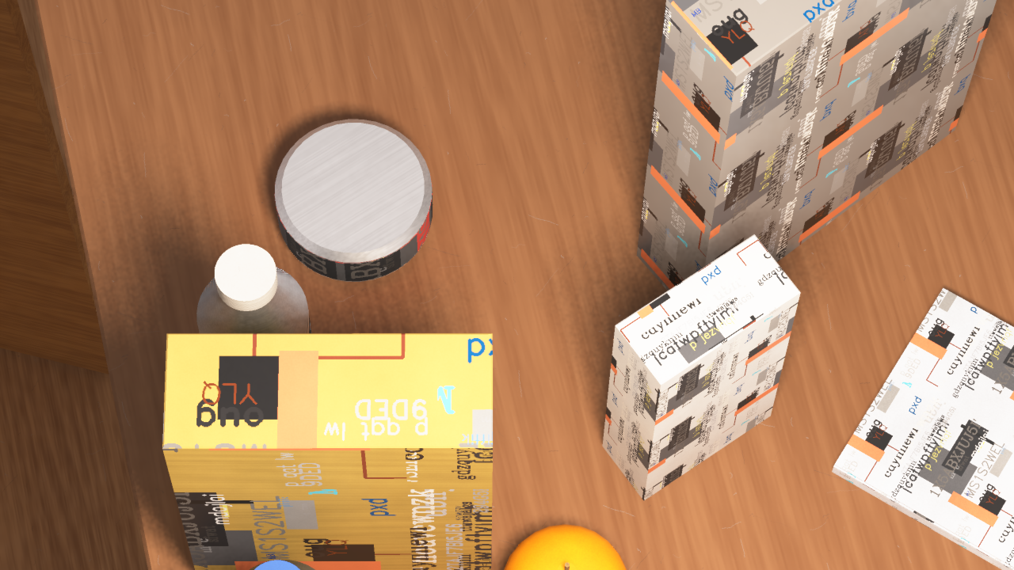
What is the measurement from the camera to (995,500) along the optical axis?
5.620 ft

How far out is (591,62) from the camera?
182.0cm

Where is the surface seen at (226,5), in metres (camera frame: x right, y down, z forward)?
(-0.158, -0.158, 1.832)

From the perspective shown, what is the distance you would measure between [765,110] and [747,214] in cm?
12.5

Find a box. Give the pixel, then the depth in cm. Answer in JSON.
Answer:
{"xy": [332, 449], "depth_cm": 152.2}

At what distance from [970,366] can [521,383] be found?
0.241 metres

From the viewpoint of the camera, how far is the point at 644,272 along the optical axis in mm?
1771

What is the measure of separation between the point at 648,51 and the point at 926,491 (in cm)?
29.9

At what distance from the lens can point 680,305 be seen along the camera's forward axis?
61.98 inches

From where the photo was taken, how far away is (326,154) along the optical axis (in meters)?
1.758

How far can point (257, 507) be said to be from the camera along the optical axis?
1.602m

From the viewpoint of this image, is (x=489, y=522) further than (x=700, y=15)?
Yes

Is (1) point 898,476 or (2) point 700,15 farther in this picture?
(1) point 898,476

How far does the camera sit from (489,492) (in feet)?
5.190

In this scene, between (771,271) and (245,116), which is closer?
(771,271)

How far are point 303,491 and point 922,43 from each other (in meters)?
0.383

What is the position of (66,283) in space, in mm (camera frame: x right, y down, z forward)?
(-349, -1, 2576)

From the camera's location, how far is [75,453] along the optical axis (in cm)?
272.9
